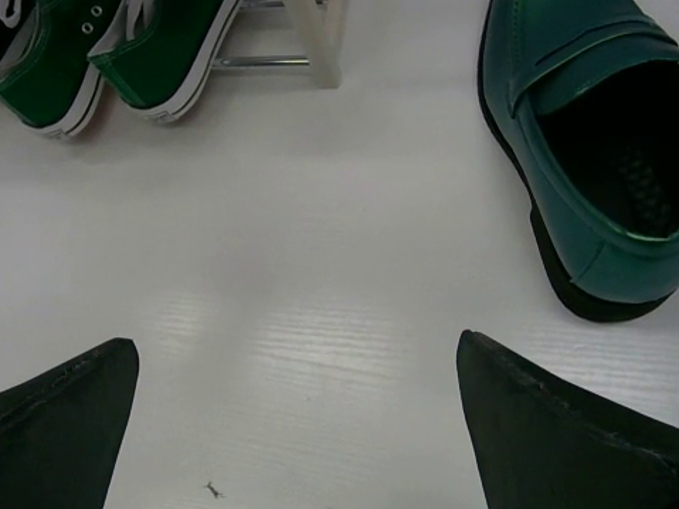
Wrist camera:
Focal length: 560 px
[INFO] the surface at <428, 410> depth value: 36.6 cm
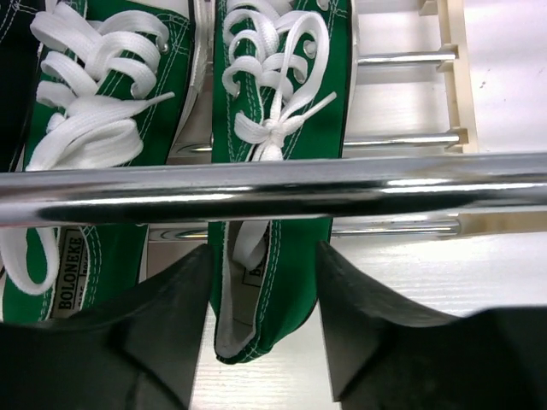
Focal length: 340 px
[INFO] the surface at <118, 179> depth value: 11.2 cm
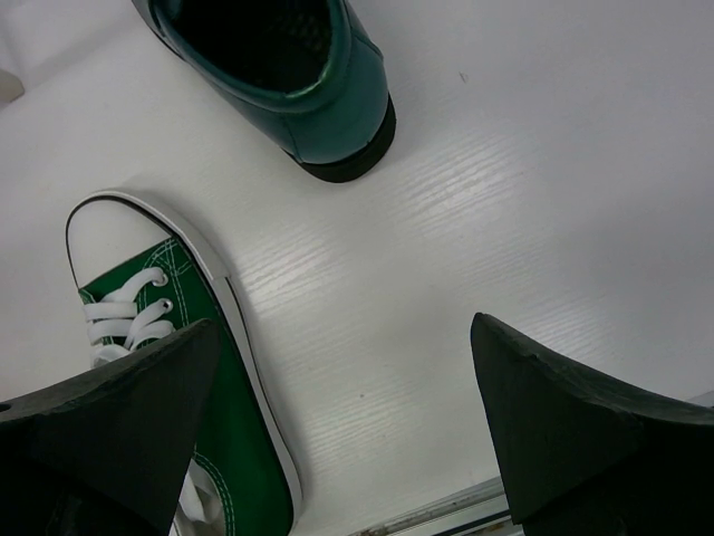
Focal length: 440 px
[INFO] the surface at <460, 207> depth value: 28.4 cm
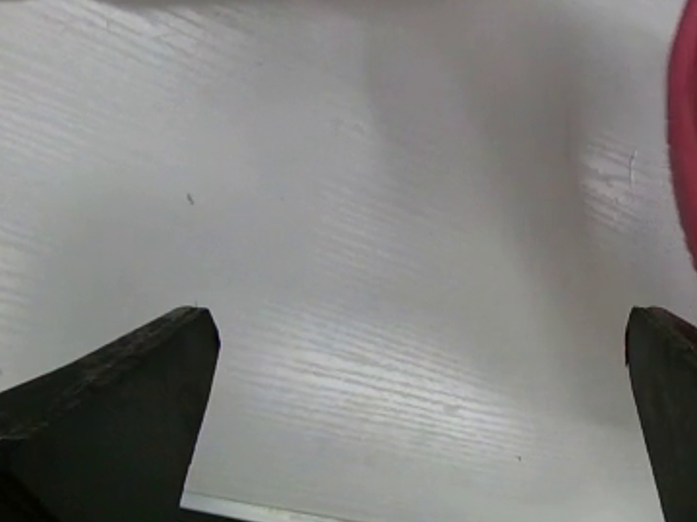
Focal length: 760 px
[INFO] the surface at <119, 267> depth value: 27.9 cm
